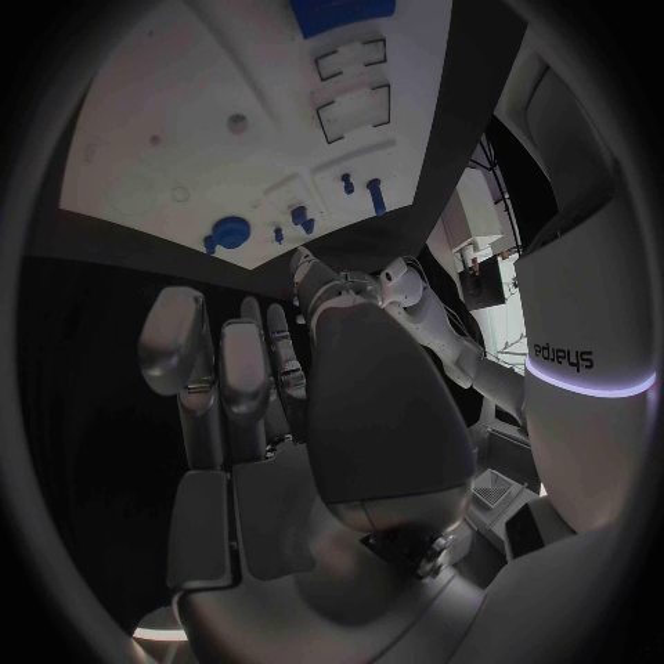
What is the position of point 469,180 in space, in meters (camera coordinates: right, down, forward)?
(1.361, -1.152, 1.241)

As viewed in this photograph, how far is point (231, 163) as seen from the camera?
0.487ft

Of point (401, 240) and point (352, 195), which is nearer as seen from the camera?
point (352, 195)

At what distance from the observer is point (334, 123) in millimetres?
129

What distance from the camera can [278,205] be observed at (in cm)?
24.5

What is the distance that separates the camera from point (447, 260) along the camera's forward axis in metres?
1.51

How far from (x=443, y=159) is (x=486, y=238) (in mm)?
1698

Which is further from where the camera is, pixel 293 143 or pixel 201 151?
pixel 293 143

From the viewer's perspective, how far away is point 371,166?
20.6cm

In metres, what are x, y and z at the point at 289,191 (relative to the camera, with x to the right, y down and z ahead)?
(-0.050, -0.152, 0.224)

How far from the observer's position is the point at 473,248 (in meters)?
1.34

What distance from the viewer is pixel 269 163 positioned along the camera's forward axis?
17.1 cm

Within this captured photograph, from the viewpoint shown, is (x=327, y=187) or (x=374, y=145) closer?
(x=374, y=145)

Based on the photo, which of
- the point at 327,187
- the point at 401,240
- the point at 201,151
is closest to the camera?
the point at 201,151

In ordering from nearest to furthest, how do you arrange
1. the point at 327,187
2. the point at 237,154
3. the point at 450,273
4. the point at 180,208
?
the point at 237,154, the point at 180,208, the point at 327,187, the point at 450,273

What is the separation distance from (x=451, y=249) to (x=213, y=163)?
1.97 m

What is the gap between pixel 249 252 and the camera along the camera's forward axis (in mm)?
351

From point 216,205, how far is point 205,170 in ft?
0.20

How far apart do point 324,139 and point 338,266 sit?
42.5cm

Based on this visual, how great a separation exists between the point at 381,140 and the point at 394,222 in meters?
0.24

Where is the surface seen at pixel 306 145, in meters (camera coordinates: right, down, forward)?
(-0.022, -0.160, 0.164)

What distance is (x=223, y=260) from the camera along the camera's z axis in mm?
349

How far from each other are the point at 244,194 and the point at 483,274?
1.97 metres
